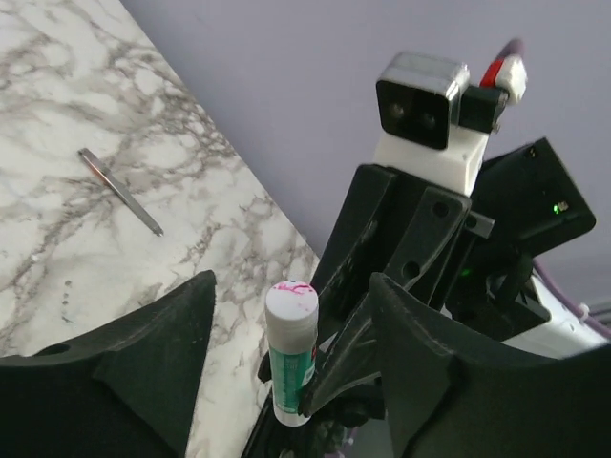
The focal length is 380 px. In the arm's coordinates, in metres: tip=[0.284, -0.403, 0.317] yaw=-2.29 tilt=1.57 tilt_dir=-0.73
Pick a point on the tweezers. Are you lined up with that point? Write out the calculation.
Tweezers: pixel (120, 191)
Spot straight below the gripper: (25, 412)
Offset right in the image ≈ -0.006 m (measured parallel to the ground, though from here the point appears right of the landing spot)
Offset up in the image ≈ 0.242 m
Image right, in the arm's axes = (cos(yaw), sin(yaw)) = (cos(-2.29), sin(-2.29)) = (-0.659, -0.752)
Image up, in the arm's axes = (-sin(yaw), cos(yaw)) = (0.752, -0.659)
Move = offset right * image right + offset up * image up = -0.006 * (-0.659, -0.752) + 0.242 * (0.752, -0.659) = (0.186, -0.155) m
New position = tip + move = (0.284, -0.403) + (0.186, -0.155) = (0.470, -0.558) m
Length of the move = sqrt(0.186^2 + (-0.155)^2) = 0.242 m
Lined up (within 0.02 m)? 0.242 >= 0.02, so no
